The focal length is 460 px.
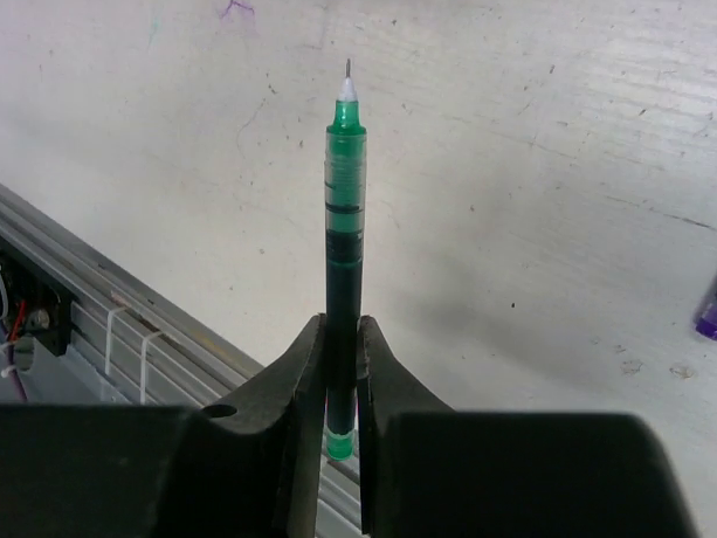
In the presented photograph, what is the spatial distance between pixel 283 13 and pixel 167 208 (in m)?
0.146

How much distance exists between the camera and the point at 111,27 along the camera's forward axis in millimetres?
304

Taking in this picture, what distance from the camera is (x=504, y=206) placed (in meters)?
0.184

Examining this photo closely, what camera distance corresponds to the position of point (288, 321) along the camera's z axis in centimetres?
26.2

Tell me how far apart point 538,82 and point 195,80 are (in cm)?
19.5

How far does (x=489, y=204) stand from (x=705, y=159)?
2.86 inches

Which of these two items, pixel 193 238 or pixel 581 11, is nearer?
pixel 581 11

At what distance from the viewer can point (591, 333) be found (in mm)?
174

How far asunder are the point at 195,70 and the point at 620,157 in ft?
0.752

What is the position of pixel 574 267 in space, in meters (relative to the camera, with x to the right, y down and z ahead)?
(0.083, -0.001, 0.173)

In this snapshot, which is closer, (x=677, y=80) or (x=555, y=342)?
(x=677, y=80)

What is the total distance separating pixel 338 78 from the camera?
0.711 feet

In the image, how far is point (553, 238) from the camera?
0.176 meters

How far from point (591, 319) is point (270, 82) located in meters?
0.190

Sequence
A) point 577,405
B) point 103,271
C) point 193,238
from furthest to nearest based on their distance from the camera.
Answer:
point 103,271 > point 193,238 > point 577,405

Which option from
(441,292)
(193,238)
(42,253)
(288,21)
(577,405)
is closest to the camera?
(577,405)

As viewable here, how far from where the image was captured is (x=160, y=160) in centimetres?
30.0

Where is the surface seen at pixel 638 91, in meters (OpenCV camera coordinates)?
(0.095, -0.060, 0.153)

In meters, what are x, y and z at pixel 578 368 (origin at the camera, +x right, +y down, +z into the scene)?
(0.087, 0.040, 0.179)

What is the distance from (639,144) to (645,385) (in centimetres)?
8.7

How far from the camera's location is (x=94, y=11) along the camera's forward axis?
12.27 inches

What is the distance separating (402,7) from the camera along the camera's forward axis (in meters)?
0.194

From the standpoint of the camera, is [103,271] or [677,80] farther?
[103,271]
